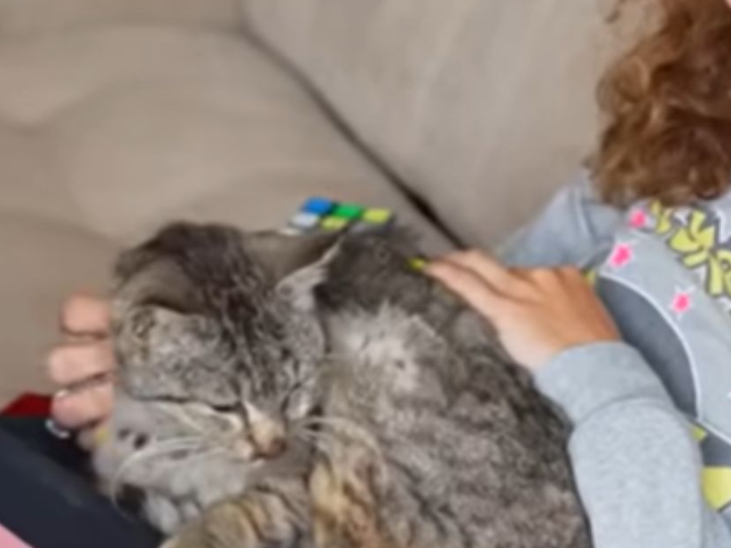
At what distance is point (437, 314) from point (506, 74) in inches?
20.4

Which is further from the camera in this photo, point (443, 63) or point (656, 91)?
point (443, 63)

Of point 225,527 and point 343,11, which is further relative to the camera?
point 343,11

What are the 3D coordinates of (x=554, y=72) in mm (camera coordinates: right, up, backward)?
(182, 193, -1716)

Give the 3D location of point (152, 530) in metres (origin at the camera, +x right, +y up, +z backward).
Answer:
(-0.15, -0.18, -1.24)

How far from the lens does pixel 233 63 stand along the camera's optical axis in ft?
7.47

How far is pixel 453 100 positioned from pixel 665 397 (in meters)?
0.73

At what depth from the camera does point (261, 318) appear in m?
1.34

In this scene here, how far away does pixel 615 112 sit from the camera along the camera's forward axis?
1.51 meters

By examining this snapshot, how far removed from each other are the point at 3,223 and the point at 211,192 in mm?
228

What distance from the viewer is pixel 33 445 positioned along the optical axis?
1.42 meters

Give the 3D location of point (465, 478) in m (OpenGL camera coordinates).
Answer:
(0.07, -0.14, -1.24)

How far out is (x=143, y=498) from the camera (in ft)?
4.39

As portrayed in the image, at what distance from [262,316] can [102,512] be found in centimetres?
24

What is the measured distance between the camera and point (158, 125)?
2110mm

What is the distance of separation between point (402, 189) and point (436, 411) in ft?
2.54

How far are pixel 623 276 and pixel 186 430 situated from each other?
356 millimetres

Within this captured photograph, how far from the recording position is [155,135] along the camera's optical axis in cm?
209

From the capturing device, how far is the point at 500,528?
3.99 ft

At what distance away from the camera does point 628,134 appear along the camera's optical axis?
4.80 feet

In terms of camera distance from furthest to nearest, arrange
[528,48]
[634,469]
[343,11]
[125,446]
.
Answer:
[343,11], [528,48], [125,446], [634,469]

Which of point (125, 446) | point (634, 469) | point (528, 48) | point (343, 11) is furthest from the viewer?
point (343, 11)

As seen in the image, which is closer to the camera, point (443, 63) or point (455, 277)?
point (455, 277)
